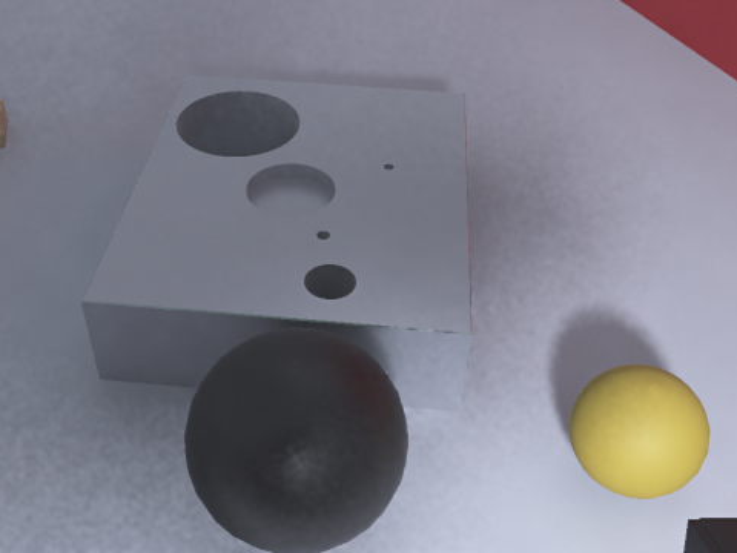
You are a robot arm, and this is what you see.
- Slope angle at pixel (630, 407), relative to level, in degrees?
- 30 degrees
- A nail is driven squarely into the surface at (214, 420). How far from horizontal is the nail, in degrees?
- 40 degrees
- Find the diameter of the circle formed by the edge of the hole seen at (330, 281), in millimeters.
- 18 millimetres
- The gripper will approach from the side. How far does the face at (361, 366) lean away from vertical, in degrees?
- 53 degrees
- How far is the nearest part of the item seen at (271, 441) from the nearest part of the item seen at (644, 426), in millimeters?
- 56 millimetres
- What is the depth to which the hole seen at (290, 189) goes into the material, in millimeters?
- 7 millimetres
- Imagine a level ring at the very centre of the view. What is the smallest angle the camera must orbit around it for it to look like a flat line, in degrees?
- 42 degrees
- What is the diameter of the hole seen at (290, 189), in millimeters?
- 36 millimetres
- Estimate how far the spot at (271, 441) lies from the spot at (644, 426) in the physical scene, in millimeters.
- 114 millimetres
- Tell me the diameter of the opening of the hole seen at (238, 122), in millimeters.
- 54 millimetres
